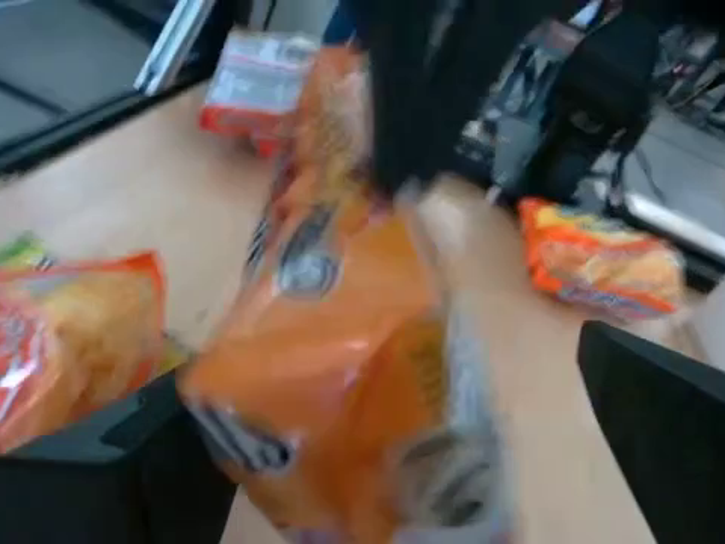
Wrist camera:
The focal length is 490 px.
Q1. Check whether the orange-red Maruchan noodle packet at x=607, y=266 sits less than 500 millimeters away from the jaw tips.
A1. yes

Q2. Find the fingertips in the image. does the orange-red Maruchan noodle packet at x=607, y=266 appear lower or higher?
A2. higher

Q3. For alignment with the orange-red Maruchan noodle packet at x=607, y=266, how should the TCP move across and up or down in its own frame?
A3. right by 184 millimeters and down by 79 millimeters

